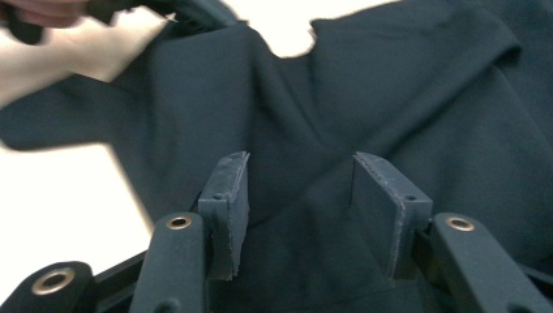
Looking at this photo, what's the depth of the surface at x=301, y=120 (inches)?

7.5

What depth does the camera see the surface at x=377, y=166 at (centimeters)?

9.0

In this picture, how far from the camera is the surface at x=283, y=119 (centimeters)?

19.0

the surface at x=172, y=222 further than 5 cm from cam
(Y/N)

Y.

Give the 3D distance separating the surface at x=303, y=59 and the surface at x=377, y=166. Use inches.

6.3

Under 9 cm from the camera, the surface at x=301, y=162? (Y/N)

N.

